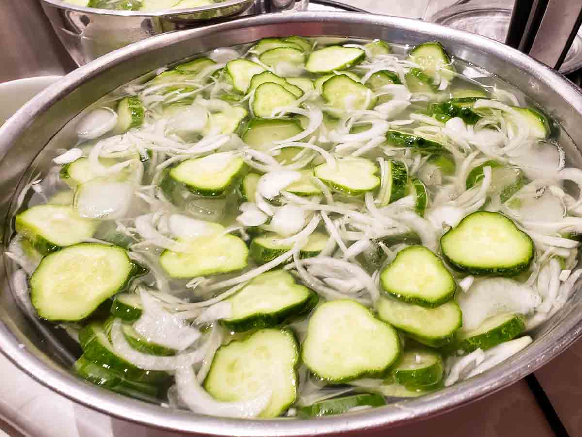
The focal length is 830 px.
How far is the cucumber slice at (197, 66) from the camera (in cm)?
64.2
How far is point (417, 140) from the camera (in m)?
0.541
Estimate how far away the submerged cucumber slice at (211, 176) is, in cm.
52.2
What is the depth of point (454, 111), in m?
0.570
